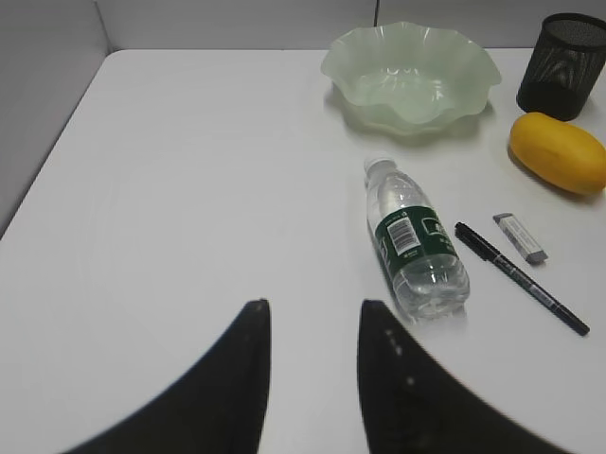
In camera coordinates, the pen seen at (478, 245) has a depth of 424 mm.
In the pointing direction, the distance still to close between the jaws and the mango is 355 mm.
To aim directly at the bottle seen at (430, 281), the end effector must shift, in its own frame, down.
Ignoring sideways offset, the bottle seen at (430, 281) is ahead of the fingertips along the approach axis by 205 mm.
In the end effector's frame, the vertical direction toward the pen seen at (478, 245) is down.
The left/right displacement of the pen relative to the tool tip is 155 mm right.
